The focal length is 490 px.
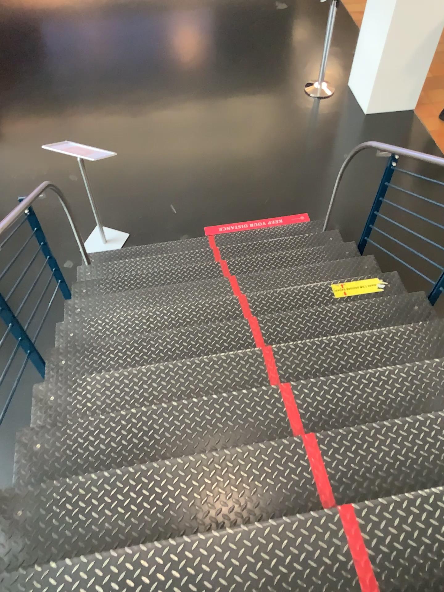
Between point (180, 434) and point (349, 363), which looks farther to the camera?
point (349, 363)

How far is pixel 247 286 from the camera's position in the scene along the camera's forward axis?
10.5 feet

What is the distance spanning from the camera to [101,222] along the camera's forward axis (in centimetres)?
462

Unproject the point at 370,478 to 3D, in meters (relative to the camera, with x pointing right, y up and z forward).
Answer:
(0.52, -0.66, 1.72)

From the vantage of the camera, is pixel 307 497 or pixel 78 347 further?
pixel 78 347

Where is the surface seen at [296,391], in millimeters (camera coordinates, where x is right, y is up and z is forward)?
(332, -447, 2174)

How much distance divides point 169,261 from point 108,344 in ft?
4.13

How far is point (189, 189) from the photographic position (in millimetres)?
4871

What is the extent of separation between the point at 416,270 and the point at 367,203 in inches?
60.4

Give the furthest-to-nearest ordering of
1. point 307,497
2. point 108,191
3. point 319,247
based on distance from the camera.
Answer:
1. point 108,191
2. point 319,247
3. point 307,497

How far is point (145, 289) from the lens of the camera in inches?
132

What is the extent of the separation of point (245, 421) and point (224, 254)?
2013 millimetres

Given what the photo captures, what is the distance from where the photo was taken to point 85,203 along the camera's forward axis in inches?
186

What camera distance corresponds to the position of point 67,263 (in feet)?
13.7

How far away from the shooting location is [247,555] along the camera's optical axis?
143cm

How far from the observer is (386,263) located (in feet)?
11.5

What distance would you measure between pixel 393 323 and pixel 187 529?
159 centimetres

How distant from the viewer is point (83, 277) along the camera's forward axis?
3.72 meters

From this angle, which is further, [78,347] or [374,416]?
[78,347]

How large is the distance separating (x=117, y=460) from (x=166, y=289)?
1.60m

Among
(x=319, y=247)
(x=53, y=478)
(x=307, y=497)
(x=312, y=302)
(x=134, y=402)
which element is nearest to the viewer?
(x=307, y=497)

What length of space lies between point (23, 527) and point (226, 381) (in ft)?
3.36

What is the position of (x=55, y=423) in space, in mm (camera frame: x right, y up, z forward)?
(-703, -566, 2082)
